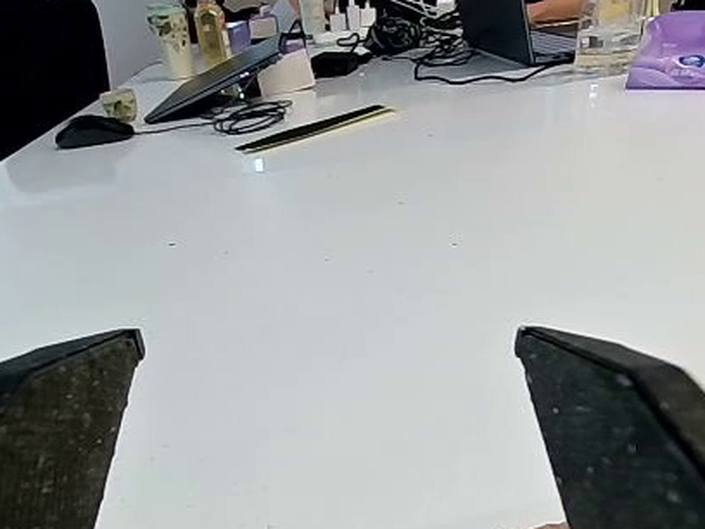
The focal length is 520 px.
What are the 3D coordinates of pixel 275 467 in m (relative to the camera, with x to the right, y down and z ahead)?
(-0.031, 0.082, 0.203)

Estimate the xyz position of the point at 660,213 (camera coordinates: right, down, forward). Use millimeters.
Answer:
(202, -32, 368)

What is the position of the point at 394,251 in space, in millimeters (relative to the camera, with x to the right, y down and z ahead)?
(29, -8, 366)

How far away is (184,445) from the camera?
21.7 cm

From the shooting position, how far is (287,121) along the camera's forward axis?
74.2 cm

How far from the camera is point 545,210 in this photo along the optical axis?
394 millimetres

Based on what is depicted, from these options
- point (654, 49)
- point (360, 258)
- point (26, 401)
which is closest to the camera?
point (26, 401)

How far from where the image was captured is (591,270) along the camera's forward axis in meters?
0.319

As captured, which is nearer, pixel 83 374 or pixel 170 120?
pixel 83 374

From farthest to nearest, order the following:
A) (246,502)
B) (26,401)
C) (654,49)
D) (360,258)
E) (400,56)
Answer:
(400,56), (654,49), (360,258), (246,502), (26,401)

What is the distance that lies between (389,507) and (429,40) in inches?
42.38

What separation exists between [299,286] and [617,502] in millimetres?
280

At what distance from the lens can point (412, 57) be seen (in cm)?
105.3

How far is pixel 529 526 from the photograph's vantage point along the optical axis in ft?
0.563

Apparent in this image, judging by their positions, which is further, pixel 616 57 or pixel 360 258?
pixel 616 57

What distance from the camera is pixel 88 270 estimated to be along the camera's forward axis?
0.392 m

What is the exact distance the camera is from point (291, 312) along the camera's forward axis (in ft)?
1.018

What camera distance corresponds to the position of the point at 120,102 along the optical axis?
0.854 metres

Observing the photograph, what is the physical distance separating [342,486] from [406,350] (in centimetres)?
9.0

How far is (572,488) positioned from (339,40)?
1.296 metres

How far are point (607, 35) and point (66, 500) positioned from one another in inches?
30.62

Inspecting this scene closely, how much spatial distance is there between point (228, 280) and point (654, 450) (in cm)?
31.5

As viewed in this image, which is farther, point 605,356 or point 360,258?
point 360,258
